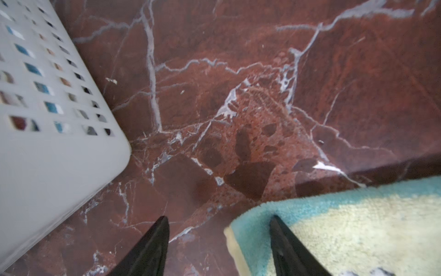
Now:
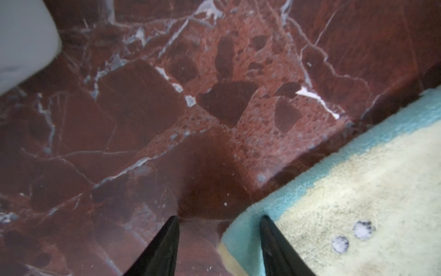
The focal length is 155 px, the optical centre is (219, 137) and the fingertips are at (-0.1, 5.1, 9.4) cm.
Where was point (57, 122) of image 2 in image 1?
[130, 201]
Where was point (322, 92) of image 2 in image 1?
[341, 164]
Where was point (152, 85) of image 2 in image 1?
[190, 171]
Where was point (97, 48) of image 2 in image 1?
[152, 149]
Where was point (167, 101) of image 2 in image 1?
[202, 182]
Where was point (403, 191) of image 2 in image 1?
out of view
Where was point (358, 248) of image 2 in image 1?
out of view
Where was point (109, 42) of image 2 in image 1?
[159, 144]
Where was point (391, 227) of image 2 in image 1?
out of view
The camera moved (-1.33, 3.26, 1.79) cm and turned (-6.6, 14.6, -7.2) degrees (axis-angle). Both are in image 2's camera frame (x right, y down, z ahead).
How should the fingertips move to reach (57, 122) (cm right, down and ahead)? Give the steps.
Same point in image 1: (130, 201)
Lens distortion: small, but non-square pixels can throw off triangulation
Depth: about 9.2 cm
Right of the camera = (x - centre x) * depth / focal length = (57 - 219) * 9.2 / 155 = -9.6 cm
Down from the camera = (y - centre y) * depth / focal length = (122 - 137) * 9.2 / 155 = -0.9 cm
Offset = (right, down, depth) - fingertips = (-9.6, -0.9, 9.2) - (-0.1, 5.1, 9.4) = (-9.5, -6.0, -0.2) cm
If I closed now, would that point be between the fingertips? no
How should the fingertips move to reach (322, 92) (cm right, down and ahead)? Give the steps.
Same point in image 1: (341, 164)
Lens distortion: small
With the camera's turn undone = (341, 164) rotated by (6.6, -14.6, 7.2) degrees = (283, 154)
Disparity in y = 154 - 92 = 62 px
Pixels from centre = 154 - 137 = 17 px
Depth = (focal length * move down - pixels from centre * move ahead) / disparity = (155 * 3.26 - 17 * 1.79) / 62 = (505.3 - 30.43) / 62 = 474.87 / 62 = 7.7 cm
Right of the camera = (x - centre x) * depth / focal length = (322 - 219) * 7.7 / 155 = 5.1 cm
Down from the camera = (y - centre y) * depth / focal length = (92 - 137) * 7.7 / 155 = -2.2 cm
Offset = (right, down, depth) - fingertips = (5.1, -2.2, 7.7) - (-0.1, 5.1, 9.4) = (5.2, -7.3, -1.7) cm
If I closed now, would that point be between the fingertips? no
